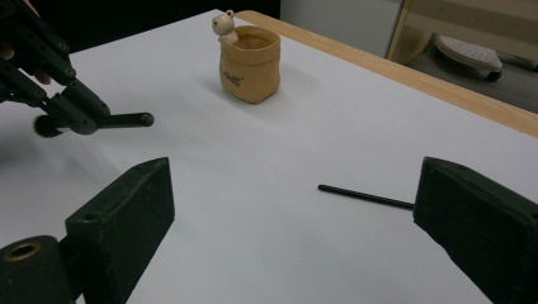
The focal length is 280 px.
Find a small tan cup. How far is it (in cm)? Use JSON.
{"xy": [251, 57], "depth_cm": 32.6}
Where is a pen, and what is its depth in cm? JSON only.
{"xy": [325, 188], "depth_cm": 27.2}
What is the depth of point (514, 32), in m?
1.09
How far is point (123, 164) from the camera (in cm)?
29.8
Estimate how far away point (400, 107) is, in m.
0.37
